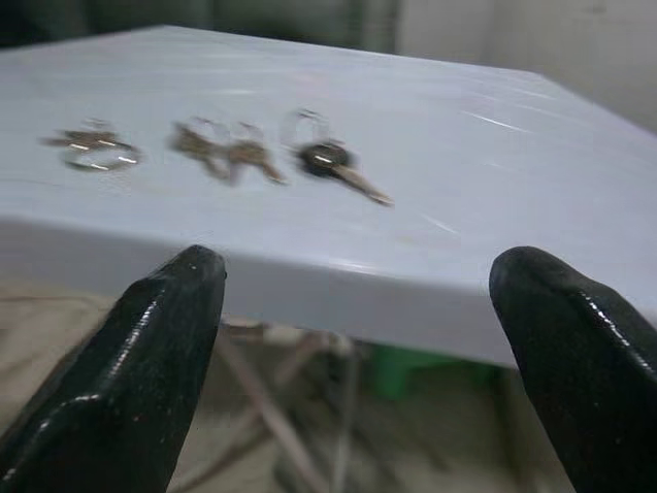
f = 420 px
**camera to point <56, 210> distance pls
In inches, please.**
Around 8.5 inches.

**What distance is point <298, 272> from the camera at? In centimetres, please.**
Around 19.6 centimetres.

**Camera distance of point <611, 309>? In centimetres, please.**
Around 6.8 centimetres.

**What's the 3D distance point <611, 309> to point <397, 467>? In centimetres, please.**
Around 87.4 centimetres.

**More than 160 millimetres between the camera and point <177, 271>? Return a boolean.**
False

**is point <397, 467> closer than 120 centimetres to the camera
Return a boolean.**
True

